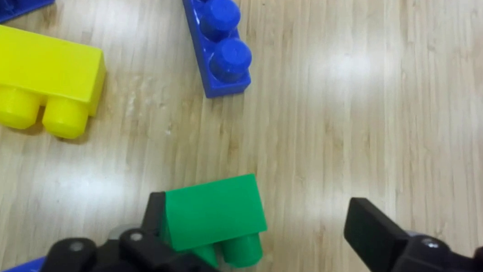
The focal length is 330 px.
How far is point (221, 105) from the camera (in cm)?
25.9
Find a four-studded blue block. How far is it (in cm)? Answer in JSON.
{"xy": [213, 15], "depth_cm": 22.9}
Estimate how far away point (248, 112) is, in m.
0.262
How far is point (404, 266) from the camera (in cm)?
9.5
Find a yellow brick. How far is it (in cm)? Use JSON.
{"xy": [37, 70], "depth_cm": 21.0}
